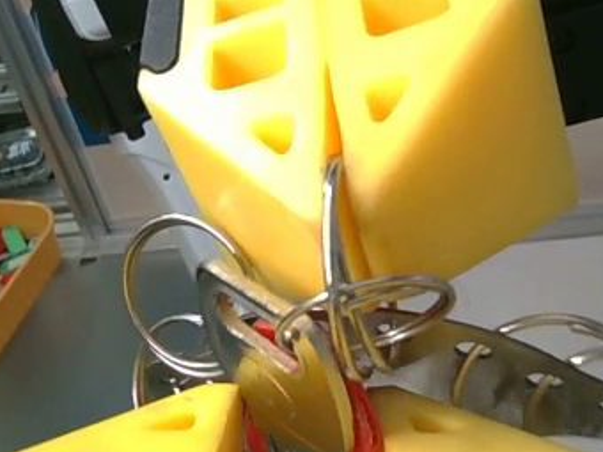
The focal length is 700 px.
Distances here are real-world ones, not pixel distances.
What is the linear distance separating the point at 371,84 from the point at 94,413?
697 mm

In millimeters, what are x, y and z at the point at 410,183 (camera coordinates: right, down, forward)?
(11, -4, 68)

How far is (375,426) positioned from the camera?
0.081 m

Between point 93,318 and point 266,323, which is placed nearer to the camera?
point 266,323

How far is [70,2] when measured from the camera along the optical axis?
41.3 cm

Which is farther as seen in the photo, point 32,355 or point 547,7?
point 32,355

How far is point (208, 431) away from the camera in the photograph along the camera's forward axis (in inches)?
3.08

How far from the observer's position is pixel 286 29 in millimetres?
83

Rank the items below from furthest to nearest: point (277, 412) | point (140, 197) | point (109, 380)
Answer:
point (140, 197), point (109, 380), point (277, 412)

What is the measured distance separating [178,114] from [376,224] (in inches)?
1.17

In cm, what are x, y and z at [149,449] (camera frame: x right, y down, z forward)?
(-1.6, 2.3, 7.4)

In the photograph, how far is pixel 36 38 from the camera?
2.425ft

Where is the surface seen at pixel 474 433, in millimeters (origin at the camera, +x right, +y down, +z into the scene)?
(19, 23, 79)

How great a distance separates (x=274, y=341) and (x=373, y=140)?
1.06 inches

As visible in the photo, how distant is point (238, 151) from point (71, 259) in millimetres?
851

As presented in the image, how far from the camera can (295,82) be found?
0.253 ft

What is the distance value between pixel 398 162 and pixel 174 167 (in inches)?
16.89

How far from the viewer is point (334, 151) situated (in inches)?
2.79

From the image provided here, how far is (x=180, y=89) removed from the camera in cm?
8.4

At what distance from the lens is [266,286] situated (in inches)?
3.32

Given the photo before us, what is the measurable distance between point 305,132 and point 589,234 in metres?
0.801

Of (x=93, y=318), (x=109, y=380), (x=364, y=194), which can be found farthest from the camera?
(x=93, y=318)

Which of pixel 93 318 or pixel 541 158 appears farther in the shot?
pixel 93 318
